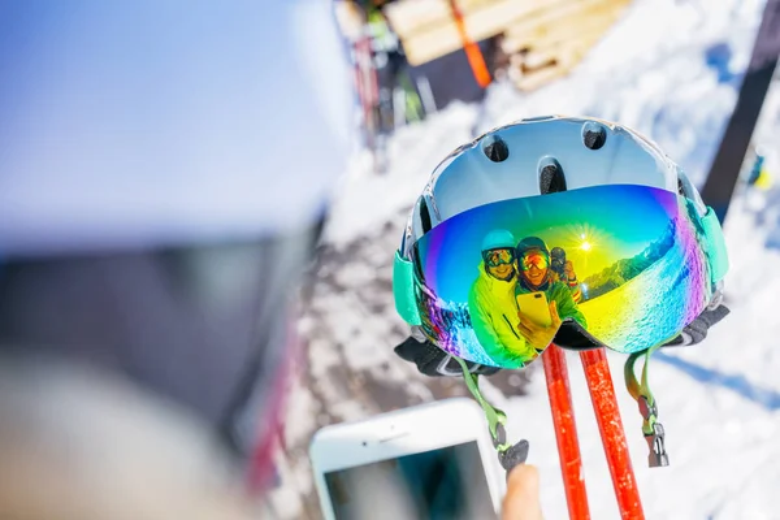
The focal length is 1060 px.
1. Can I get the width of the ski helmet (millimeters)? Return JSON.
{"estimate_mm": 207}
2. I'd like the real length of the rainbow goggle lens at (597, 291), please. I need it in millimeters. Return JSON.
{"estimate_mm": 213}
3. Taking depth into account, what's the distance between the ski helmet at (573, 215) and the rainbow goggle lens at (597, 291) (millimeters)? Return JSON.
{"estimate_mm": 51}
